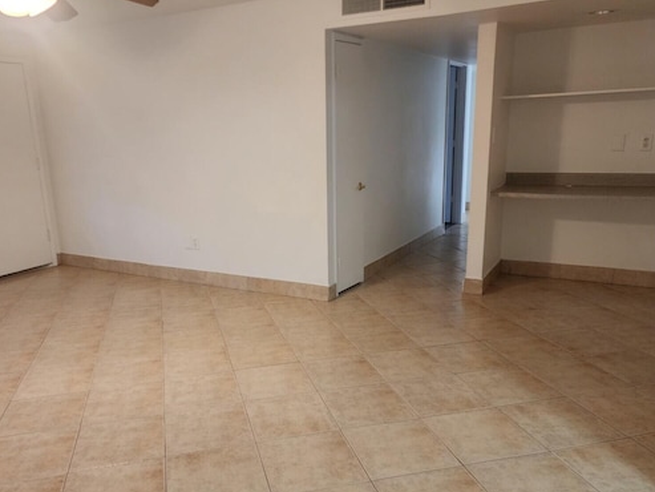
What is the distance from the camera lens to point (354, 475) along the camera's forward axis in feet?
7.22

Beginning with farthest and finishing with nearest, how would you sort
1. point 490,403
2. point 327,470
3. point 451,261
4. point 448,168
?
point 448,168 → point 451,261 → point 490,403 → point 327,470

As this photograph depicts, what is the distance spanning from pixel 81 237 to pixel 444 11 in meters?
4.27

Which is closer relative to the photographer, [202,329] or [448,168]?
[202,329]

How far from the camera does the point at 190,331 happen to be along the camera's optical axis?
3.84 meters

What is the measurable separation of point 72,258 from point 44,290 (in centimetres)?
93

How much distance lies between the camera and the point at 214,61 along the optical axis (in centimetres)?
451

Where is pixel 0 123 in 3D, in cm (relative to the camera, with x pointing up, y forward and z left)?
(124, 517, 329)

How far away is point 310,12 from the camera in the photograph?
160 inches

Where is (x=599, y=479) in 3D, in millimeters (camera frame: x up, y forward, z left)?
(-951, 2185, -1105)

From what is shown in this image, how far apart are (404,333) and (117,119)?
347 centimetres

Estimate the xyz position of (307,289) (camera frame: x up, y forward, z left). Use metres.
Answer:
(-0.38, 4.54, 0.18)

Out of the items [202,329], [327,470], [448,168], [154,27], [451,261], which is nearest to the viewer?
[327,470]

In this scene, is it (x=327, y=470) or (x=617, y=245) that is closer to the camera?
(x=327, y=470)

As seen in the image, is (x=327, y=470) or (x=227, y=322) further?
(x=227, y=322)

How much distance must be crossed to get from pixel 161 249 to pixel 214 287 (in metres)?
0.74

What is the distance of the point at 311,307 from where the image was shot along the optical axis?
4323mm

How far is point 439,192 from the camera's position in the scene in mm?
6995

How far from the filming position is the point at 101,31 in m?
4.95

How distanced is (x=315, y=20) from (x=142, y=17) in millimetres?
1702

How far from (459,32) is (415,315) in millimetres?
2325

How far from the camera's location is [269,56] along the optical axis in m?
4.29

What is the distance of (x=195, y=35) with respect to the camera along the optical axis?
4.55m
